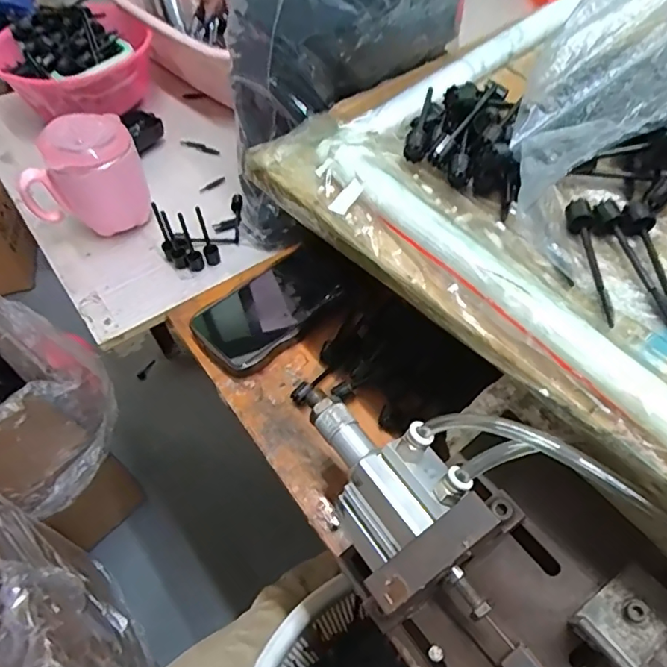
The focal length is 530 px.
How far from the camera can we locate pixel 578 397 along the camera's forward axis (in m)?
0.251

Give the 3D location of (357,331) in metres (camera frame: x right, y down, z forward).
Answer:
(0.020, 0.000, 0.451)

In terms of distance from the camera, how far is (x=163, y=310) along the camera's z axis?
0.494m

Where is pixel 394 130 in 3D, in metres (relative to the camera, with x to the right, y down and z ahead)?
(0.042, -0.138, 0.378)

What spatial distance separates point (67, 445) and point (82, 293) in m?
0.460

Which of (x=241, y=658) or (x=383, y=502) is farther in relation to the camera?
(x=241, y=658)

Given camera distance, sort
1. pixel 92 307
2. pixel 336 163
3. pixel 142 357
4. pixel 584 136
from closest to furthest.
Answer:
pixel 584 136 → pixel 336 163 → pixel 92 307 → pixel 142 357

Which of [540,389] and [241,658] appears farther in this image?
[241,658]

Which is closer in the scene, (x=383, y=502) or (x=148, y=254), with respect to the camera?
(x=383, y=502)

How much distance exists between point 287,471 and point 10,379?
0.762 metres

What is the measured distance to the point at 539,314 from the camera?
10.43 inches

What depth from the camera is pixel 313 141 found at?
384 millimetres

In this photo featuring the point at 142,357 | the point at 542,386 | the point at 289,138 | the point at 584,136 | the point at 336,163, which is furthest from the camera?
the point at 142,357

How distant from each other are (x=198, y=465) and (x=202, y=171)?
96.0cm

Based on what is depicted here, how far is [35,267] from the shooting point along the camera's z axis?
1.624 meters

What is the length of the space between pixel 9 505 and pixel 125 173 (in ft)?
1.738

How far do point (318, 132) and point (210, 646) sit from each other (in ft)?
1.665

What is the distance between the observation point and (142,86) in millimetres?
670

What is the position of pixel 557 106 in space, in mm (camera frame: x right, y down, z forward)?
(134, -134, 329)

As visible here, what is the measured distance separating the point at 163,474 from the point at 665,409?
131.6cm

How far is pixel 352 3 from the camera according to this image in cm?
39.5

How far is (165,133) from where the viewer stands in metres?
0.653

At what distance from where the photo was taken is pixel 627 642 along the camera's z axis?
25.9cm
